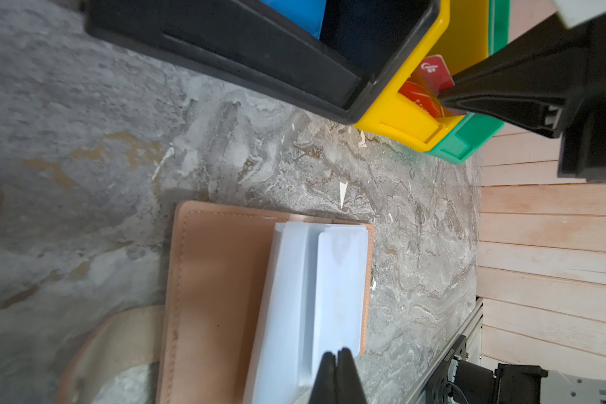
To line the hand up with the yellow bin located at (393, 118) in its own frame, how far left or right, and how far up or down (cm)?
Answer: right by 3.9 cm / up by 6.3 cm
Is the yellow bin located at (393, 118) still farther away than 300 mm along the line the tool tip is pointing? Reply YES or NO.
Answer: NO
